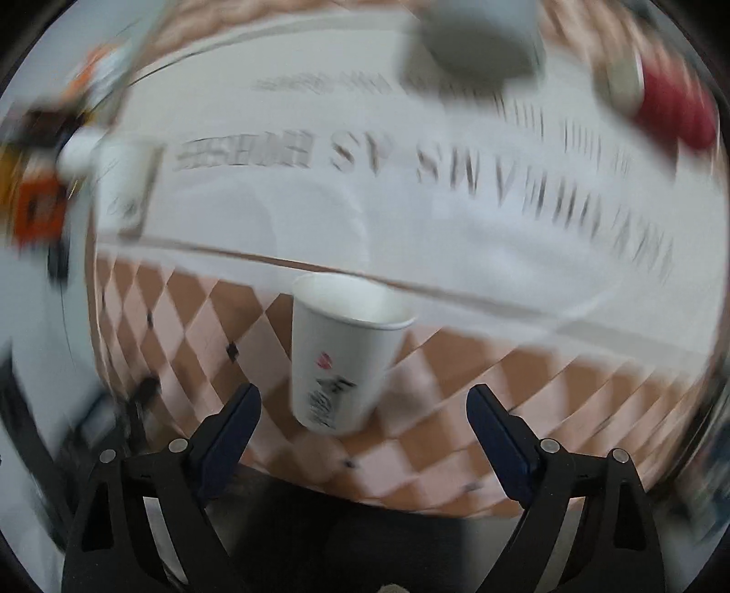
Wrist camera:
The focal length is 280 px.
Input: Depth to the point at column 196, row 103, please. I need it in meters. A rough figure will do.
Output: about 0.16 meters
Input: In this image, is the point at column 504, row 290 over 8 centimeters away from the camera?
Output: yes
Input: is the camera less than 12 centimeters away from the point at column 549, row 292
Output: no
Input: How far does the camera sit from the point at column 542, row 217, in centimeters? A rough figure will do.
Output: about 16 centimeters
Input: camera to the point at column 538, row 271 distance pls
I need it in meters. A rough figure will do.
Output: about 0.16 meters
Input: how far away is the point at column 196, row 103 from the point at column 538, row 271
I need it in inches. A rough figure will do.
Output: about 12 inches
